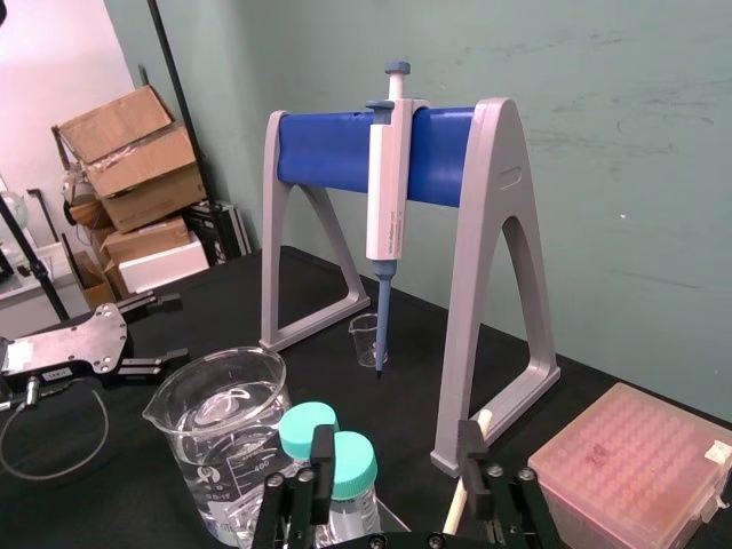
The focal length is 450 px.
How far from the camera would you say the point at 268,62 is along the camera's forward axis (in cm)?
123.3

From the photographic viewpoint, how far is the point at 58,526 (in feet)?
1.205

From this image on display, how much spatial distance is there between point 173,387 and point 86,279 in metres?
2.218

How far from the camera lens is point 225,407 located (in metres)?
0.331

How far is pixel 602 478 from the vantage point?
28.0cm

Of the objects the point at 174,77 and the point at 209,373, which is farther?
the point at 174,77

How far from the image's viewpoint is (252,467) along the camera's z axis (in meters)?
0.295

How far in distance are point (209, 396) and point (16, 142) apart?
2530mm

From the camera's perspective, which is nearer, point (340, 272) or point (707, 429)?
point (707, 429)

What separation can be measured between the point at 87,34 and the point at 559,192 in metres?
2.473

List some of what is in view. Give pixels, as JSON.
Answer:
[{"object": "thermometer", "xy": [456, 503]}]

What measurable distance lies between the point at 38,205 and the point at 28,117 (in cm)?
42.2

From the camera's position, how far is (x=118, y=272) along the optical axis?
172.7 centimetres

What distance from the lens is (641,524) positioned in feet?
0.821

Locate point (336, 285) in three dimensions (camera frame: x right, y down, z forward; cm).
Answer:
(-5.4, 0.6, 72.2)

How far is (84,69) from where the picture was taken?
2.214m

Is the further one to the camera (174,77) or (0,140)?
(0,140)

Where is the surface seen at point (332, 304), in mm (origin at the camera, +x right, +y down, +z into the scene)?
(-53, 32, 626)
